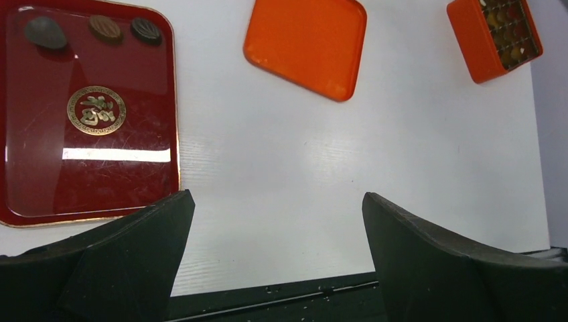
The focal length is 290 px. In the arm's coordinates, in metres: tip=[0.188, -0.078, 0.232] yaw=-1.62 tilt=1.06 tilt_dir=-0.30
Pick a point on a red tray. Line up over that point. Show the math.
Red tray: at (86, 172)
Where the gripper would land: (208, 197)
Offset right in the picture: about -0.130 m
Offset up in the picture: about 0.025 m
Picture right, in the arm's axes = (cos(yaw), sin(yaw)) = (cos(-1.62), sin(-1.62)) = (-0.049, -0.999)
Picture up, in the arm's axes = (-sin(yaw), cos(yaw)) = (0.999, -0.049)
Move = offset right * picture right + offset up * picture up = -0.130 * (-0.049, -0.999) + 0.025 * (0.999, -0.049) = (0.031, 0.129) m
Target = tip + move = (0.188, -0.078) + (0.031, 0.129) = (0.219, 0.051) m
Distance to move = sqrt(0.031^2 + 0.129^2) = 0.133 m
Lined up to begin with (within 0.02 m)? 0.133 >= 0.02, so no
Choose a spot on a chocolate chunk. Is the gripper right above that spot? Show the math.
Chocolate chunk: at (44, 33)
Where the gripper would land: (208, 197)
Offset right in the picture: about -0.171 m
Offset up in the picture: about 0.161 m
Picture right, in the arm's axes = (cos(yaw), sin(yaw)) = (cos(-1.62), sin(-1.62)) = (-0.049, -0.999)
Picture up, in the arm's axes = (-sin(yaw), cos(yaw)) = (0.999, -0.049)
Move = offset right * picture right + offset up * picture up = -0.171 * (-0.049, -0.999) + 0.161 * (0.999, -0.049) = (0.169, 0.163) m
Target = tip + move = (0.188, -0.078) + (0.169, 0.163) = (0.357, 0.085) m
Distance to move = sqrt(0.169^2 + 0.163^2) = 0.235 m
Lined up (within 0.02 m)? 0.235 >= 0.02, so no
